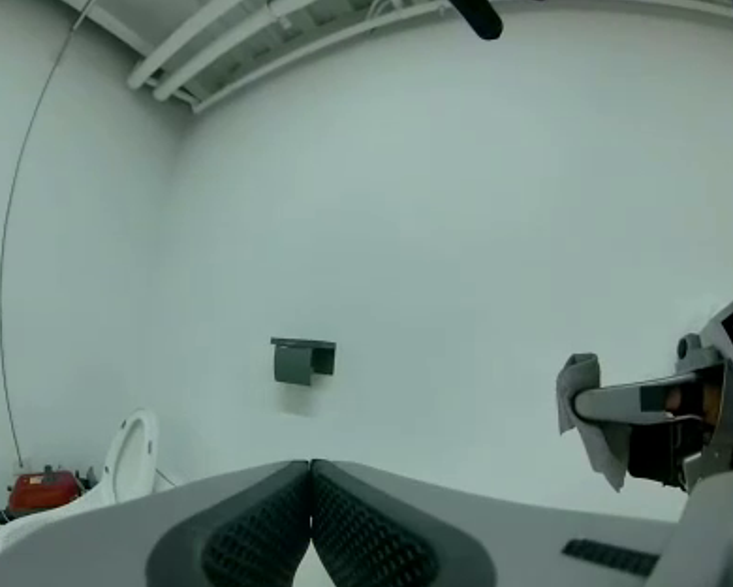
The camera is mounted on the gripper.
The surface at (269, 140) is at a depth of one hundred twenty-eight centimetres.
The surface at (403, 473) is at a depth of seventy-three centimetres.
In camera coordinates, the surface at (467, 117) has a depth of ninety-six centimetres.
